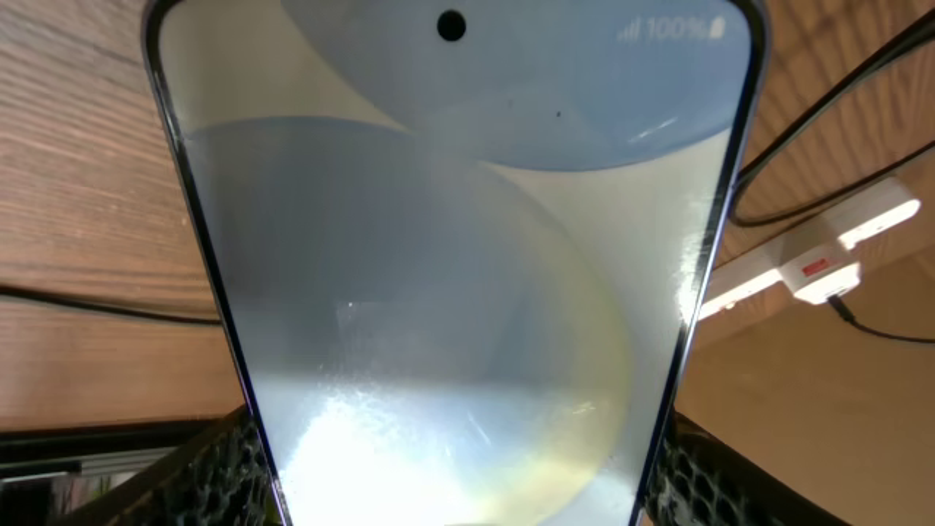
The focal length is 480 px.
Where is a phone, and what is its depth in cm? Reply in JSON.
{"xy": [459, 158], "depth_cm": 6.3}
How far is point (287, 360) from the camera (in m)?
0.08
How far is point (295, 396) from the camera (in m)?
0.08
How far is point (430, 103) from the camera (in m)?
0.06
